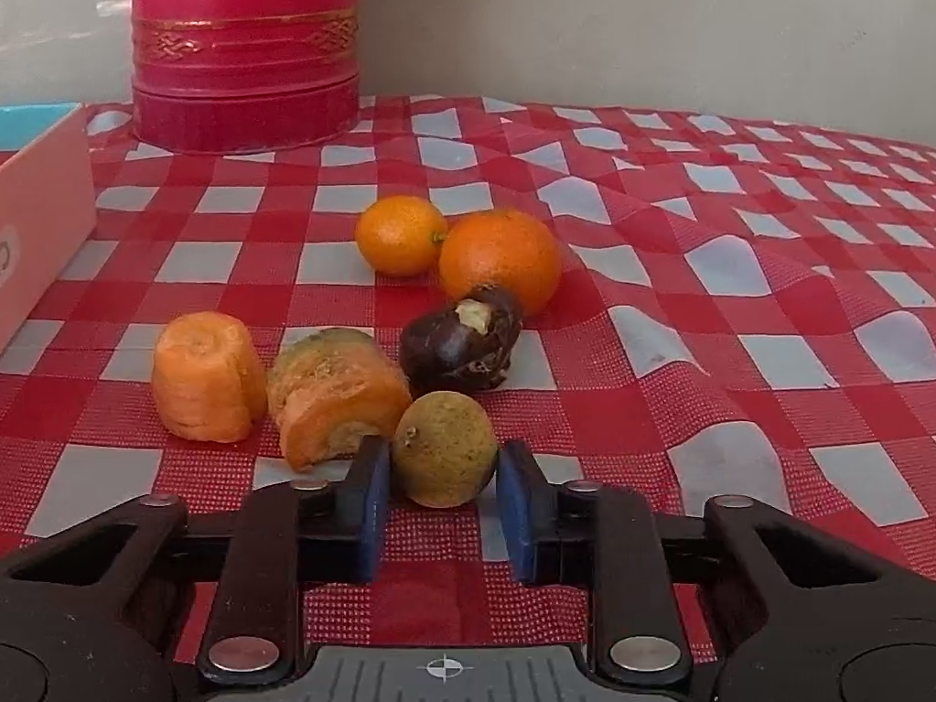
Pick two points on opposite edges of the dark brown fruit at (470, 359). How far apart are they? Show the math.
True size ≈ 2.6 cm
Edge pixels: (444, 308), (486, 390)
Size in pixels = √((486 − 444)² + (390 − 308)²) = 92 px
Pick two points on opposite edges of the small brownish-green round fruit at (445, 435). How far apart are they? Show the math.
True size ≈ 2.8 cm
Edge pixels: (445, 391), (445, 509)
Size in pixels = 509 − 391 = 118 px
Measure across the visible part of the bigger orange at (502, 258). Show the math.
True size ≈ 4.2 cm
Edge pixels: (441, 246), (563, 271)
Size in pixels = √((563 − 441)² + (271 − 246)²) = 125 px
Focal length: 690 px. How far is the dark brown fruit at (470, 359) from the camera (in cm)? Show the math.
Distance = focal length × true size ÷ size in pixels = 690 × 2.6 ÷ 92 = 19.5 cm
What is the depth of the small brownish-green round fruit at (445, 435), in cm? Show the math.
Distance = focal length × true size ÷ size in pixels = 690 × 2.8 ÷ 118 = 16.4 cm
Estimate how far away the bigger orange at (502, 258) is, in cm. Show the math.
Distance = focal length × true size ÷ size in pixels = 690 × 4.2 ÷ 125 = 23.2 cm
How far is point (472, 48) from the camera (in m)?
0.52
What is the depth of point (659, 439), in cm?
18.7
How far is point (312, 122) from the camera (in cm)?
39.1
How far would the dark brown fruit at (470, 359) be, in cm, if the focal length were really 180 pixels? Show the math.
Distance = focal length × true size ÷ size in pixels = 180 × 2.6 ÷ 92 = 5.1 cm
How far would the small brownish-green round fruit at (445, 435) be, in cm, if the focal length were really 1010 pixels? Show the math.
Distance = focal length × true size ÷ size in pixels = 1010 × 2.8 ÷ 118 = 24.0 cm
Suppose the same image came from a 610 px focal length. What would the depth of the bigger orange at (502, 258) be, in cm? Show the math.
Distance = focal length × true size ÷ size in pixels = 610 × 4.2 ÷ 125 = 20.5 cm
